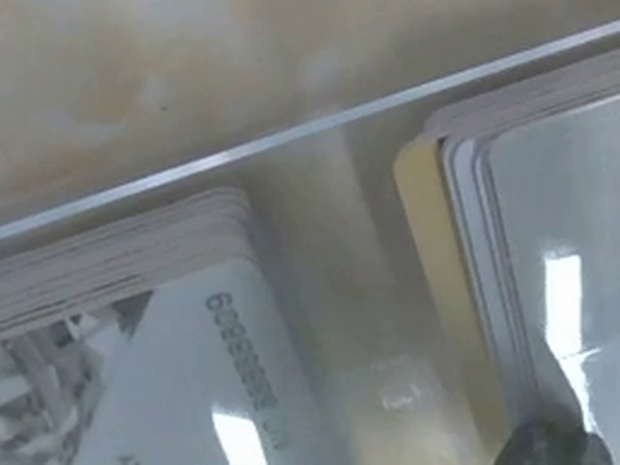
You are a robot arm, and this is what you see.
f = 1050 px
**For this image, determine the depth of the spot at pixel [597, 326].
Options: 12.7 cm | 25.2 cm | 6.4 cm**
12.7 cm

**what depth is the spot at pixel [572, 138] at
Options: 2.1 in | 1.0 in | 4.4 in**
4.4 in

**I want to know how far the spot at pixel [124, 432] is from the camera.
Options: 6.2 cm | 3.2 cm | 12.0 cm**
12.0 cm

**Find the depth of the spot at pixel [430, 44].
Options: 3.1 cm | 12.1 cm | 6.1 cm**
12.1 cm

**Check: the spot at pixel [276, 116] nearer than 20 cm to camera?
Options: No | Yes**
Yes

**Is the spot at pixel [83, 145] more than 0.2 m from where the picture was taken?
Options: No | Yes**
No

